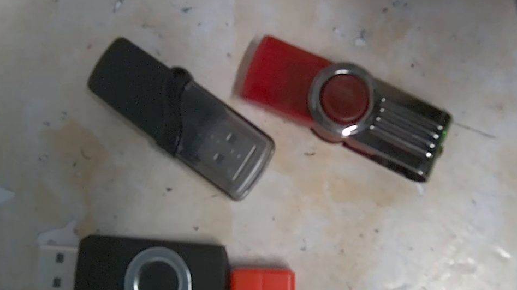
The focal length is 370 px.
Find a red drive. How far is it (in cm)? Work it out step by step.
Pixel: (328, 95)
Opposite edges: (253, 58), (441, 152)
Size in pixels = sqrt((441 - 253)**2 + (152 - 58)**2) = 210 px
True size ~ 5.4 cm
Depth = focal length * true size / size in pixels = 370 * 5.4 / 210 = 9.5 cm
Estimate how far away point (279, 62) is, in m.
0.097
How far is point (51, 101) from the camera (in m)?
0.105
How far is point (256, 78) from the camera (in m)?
0.098
